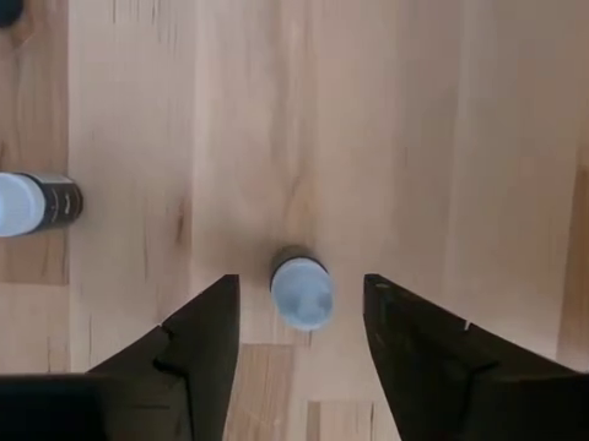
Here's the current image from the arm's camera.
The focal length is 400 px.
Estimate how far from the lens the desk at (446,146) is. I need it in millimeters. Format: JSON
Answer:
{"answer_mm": 141}
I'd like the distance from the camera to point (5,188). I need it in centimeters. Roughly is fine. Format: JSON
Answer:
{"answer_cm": 10}
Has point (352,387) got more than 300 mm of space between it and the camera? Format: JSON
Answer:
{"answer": false}
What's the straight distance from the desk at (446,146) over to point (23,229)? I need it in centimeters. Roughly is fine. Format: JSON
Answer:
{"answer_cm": 14}
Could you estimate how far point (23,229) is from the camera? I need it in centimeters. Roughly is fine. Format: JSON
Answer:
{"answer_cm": 10}
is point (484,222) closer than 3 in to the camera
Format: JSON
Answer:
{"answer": false}
